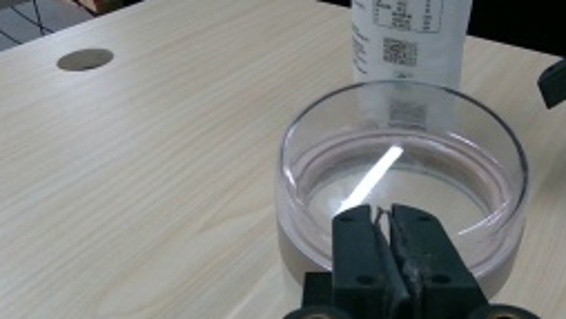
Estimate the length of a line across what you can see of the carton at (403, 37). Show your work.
Physical span ~ 6.7 cm
Edge pixels: (353, 37), (464, 37)
Apparent span = 464 - 353 = 111 px
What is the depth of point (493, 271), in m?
0.12
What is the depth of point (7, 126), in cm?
35.4
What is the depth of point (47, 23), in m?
1.46
